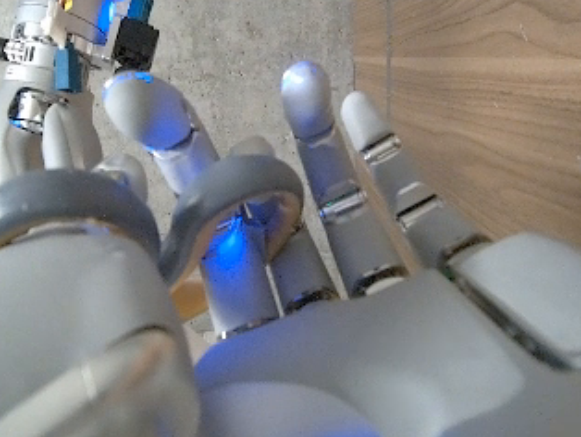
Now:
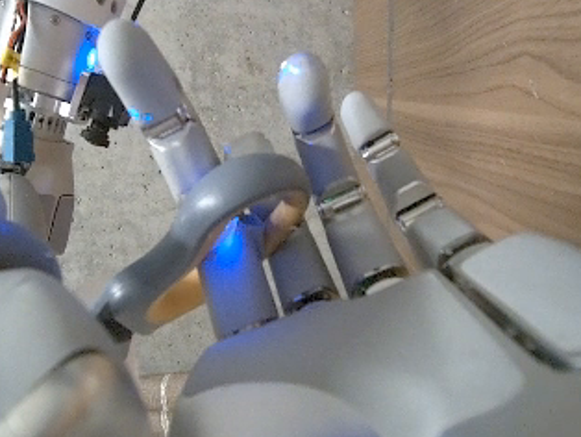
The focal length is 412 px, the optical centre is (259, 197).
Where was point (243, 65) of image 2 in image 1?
[243, 30]
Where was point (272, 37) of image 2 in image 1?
[272, 1]
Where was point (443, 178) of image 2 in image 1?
[440, 127]
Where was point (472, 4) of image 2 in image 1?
out of view
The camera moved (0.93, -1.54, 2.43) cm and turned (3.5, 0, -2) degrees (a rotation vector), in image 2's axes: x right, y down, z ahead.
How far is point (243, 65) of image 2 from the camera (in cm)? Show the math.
In image 1: (243, 30)
Lens distortion: small, but non-square pixels can throw off triangulation
Depth by eye ≈ 74.1 cm
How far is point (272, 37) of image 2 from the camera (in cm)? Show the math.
In image 1: (272, 1)
Lens distortion: small, but non-square pixels can throw off triangulation
Depth by eye ≈ 73.1 cm
